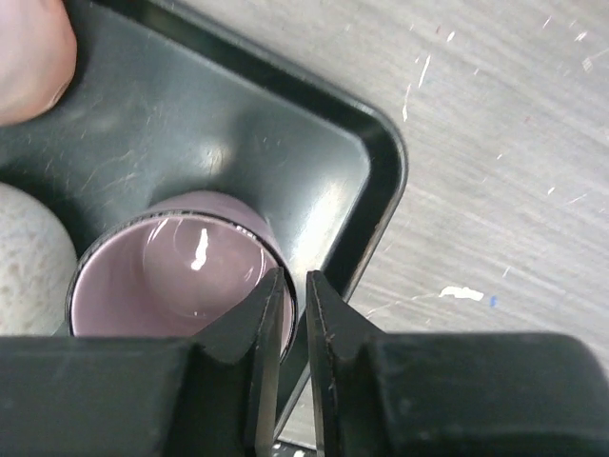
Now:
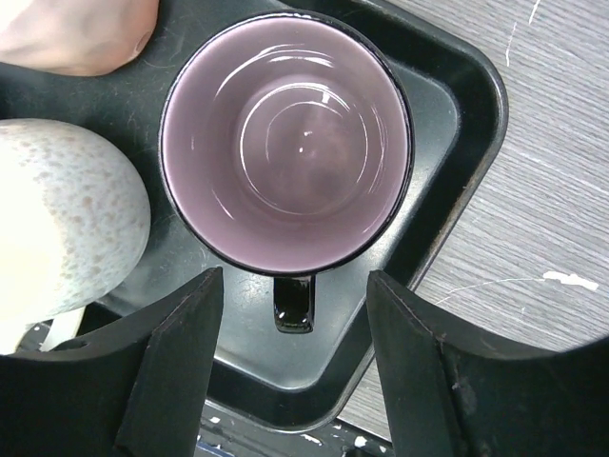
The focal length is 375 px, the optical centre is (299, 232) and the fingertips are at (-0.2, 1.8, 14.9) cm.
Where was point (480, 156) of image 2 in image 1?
[388, 198]
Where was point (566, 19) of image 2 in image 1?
[447, 83]
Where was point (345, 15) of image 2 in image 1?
[264, 75]
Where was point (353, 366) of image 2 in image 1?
[290, 389]
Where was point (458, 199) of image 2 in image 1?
[372, 235]
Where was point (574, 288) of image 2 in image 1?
[465, 300]
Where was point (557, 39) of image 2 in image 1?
[441, 99]
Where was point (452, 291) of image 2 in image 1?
[371, 311]
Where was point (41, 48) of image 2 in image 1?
out of view
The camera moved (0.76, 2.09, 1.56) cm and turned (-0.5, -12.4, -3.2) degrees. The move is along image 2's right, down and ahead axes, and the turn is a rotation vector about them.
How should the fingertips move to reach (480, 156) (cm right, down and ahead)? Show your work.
In image 1: (388, 198)
Lens distortion: small
Without the rotation = (388, 198) rotated by (0.5, 12.4, 3.2) degrees = (482, 200)
Shift in y = 200 − 156 = 44 px
Pixels from centre = 200 − 232 = -32 px
Depth = (focal length × move down − pixels from centre × move ahead) ÷ shift = (375 × 2.09 − (-32) × 1.56) ÷ 44 = (783.75 − (-49.92)) ÷ 44 = 833.67 ÷ 44 = 18.9 cm
Right of the camera = (x − centre x) × depth ÷ focal length = (480 − 299) × 18.9 ÷ 375 = 9.1 cm
Down from the camera = (y − centre y) × depth ÷ focal length = (156 − 232) × 18.9 ÷ 375 = -3.8 cm
Offset = (right, down, depth) − fingertips = (9.1, -3.8, 18.9) − (-0.2, 1.8, 14.9) = (9.3, -5.6, 4.0) cm
Between the fingers? no
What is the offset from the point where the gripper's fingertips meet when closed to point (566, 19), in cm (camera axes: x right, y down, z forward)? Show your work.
In image 1: (447, 83)
Lens distortion: small
Without the rotation = (447, 83) rotated by (0.5, 12.4, 3.2) degrees = (562, 72)
Shift in y = 72 − 19 = 53 px
Pixels from centre = 72 − 232 = -160 px
Depth = (focal length × move down − pixels from centre × move ahead) ÷ shift = (375 × 2.09 − (-160) × 1.56) ÷ 53 = (783.75 − (-249.6)) ÷ 53 = 1033.35 ÷ 53 = 19.5 cm
Right of the camera ≈ 14.1 cm
Down from the camera ≈ -11.3 cm
Offset = (right, down, depth) − fingertips = (14.1, -11.3, 19.5) − (-0.2, 1.8, 14.9) = (14.3, -13.1, 4.6) cm
Between the fingers? no
